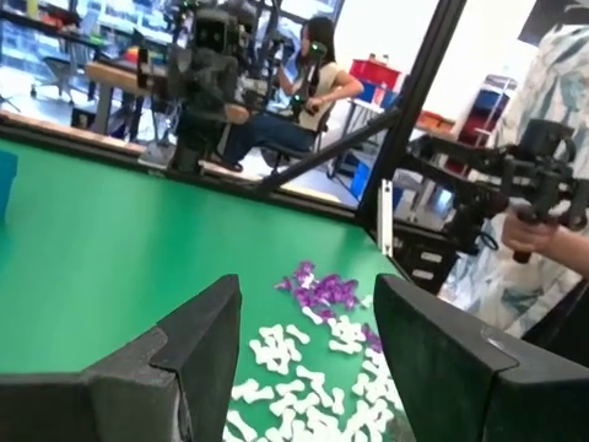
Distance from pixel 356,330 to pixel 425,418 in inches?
15.0 inches

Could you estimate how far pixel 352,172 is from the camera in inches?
226.3 inches

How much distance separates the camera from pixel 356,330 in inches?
17.7 inches

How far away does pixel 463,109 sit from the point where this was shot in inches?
201.2 inches

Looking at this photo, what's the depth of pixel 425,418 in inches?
3.2 inches

